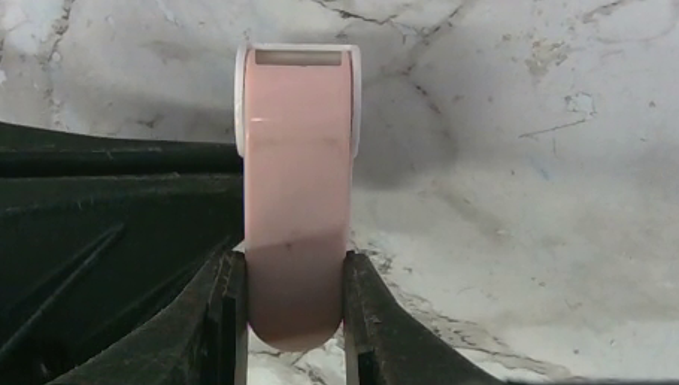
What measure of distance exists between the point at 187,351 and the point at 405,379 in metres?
0.03

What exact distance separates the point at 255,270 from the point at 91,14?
128 millimetres

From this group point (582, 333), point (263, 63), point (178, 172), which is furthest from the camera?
point (582, 333)

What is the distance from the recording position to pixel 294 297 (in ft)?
0.47

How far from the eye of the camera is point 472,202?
0.618 feet

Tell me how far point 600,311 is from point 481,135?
2.42 inches

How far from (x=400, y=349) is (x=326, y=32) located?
0.12 meters

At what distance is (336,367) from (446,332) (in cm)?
5.0

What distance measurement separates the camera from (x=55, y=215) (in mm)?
148

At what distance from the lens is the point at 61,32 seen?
226mm

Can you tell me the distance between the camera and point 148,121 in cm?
22.7

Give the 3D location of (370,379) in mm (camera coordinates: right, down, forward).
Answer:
(4, 23, 81)

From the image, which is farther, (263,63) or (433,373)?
(263,63)

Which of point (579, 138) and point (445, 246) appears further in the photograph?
point (445, 246)

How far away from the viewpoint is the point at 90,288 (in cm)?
16.2

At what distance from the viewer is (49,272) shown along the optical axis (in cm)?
15.6

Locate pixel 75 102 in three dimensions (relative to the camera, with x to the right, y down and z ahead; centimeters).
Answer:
(-9.9, -3.4, 23.9)

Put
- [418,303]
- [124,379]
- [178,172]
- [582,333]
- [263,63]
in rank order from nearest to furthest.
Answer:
1. [124,379]
2. [263,63]
3. [178,172]
4. [582,333]
5. [418,303]

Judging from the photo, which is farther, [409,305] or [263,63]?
[409,305]

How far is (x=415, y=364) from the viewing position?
3.22 inches

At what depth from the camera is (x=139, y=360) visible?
84 millimetres

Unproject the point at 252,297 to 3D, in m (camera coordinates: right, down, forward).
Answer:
(-0.019, 0.023, 0.142)

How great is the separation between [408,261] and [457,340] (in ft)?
0.10
